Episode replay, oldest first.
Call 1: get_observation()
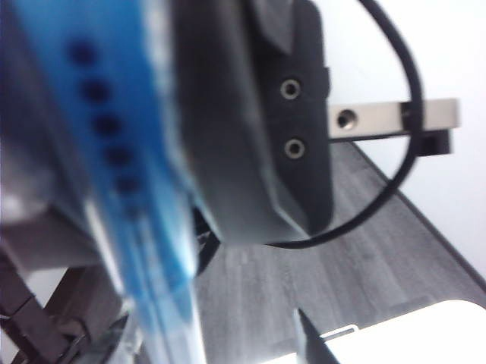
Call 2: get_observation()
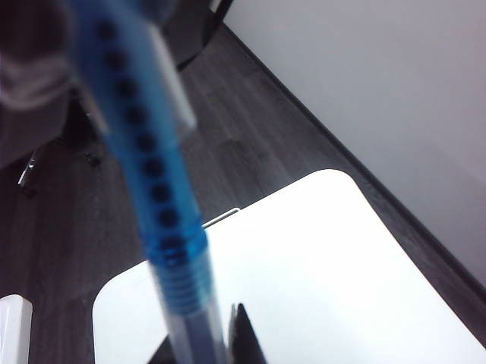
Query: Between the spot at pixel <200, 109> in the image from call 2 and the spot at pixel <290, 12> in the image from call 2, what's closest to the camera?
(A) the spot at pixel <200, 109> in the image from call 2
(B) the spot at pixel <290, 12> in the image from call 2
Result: B
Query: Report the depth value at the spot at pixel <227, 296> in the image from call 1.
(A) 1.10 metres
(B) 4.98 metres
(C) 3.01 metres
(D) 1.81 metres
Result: D
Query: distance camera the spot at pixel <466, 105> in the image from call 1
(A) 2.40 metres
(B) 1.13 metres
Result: B
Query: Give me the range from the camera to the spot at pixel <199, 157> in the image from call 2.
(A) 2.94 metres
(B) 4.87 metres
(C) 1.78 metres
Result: C
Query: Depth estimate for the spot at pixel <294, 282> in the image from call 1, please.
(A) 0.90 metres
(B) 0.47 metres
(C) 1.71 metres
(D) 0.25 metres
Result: C
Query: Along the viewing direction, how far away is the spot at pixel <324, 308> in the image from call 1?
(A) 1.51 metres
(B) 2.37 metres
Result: A
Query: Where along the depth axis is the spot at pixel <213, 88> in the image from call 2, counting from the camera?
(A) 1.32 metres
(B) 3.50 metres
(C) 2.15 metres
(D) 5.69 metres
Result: C
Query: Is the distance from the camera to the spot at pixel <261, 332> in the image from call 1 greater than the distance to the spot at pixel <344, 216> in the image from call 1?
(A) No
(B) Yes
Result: A
